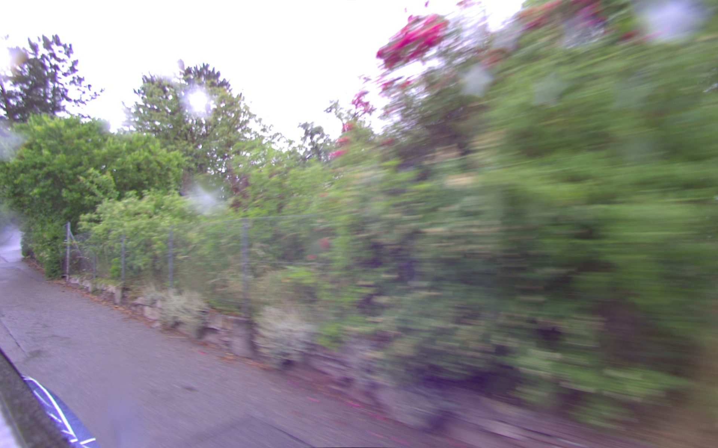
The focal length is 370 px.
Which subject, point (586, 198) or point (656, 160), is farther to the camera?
point (656, 160)

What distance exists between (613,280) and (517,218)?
22.9 inches

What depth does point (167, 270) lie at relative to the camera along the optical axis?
650 cm

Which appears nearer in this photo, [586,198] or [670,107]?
[586,198]

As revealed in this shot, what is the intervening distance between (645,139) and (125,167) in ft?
40.1

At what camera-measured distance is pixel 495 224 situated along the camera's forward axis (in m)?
2.48

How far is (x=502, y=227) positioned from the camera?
2461 millimetres

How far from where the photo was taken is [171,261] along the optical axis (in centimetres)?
673

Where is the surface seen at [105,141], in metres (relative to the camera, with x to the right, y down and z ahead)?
(-7.94, -2.53, 11.94)

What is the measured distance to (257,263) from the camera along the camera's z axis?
587cm

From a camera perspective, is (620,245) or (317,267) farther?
(317,267)

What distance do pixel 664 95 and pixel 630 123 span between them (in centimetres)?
31

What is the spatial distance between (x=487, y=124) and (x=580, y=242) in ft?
5.28

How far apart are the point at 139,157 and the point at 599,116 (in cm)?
1198

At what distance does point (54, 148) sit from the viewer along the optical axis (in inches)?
446

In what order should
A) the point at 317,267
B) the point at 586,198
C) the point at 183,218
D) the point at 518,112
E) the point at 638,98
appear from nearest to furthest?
the point at 586,198, the point at 638,98, the point at 518,112, the point at 317,267, the point at 183,218

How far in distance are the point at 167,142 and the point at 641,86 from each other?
23.3 m

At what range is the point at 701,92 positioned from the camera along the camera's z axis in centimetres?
188

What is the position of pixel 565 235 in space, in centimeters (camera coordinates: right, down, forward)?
(120, 7, 212)

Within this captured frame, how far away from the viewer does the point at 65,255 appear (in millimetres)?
10708

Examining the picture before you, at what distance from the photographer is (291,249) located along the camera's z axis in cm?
572

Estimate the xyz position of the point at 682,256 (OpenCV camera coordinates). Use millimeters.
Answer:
(1541, 154, 1746)

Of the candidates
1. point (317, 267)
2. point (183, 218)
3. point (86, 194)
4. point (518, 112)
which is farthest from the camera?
point (86, 194)
